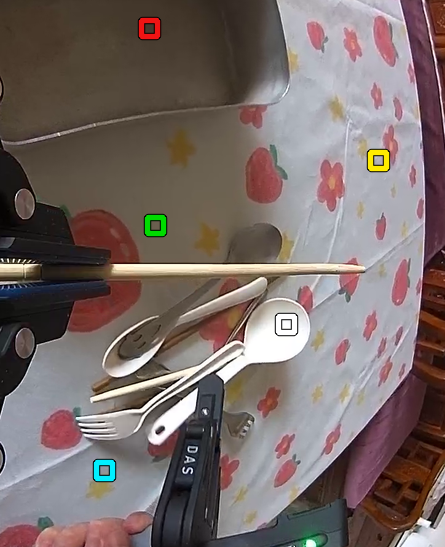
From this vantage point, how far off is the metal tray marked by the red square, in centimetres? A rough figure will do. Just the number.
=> 21
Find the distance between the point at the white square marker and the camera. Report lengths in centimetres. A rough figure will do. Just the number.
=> 33
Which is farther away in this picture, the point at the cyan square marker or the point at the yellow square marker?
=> point at the yellow square marker
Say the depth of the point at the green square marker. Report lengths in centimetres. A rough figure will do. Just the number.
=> 25
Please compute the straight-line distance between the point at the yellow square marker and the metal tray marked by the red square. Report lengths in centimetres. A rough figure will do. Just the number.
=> 35
